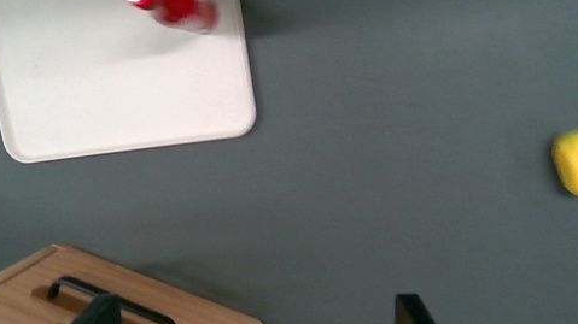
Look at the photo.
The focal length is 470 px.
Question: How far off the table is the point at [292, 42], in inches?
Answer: 0.0

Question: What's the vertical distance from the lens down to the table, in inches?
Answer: 24.2

